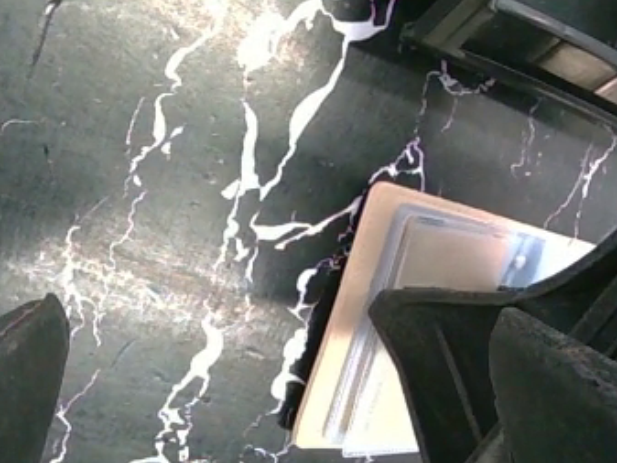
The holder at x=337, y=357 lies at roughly 26.5 centimeters from the camera.
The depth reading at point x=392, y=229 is 26.0 centimeters.
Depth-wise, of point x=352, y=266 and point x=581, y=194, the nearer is point x=352, y=266.
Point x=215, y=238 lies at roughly 24.4 centimeters from the camera.
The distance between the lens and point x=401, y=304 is 24.6 centimeters.
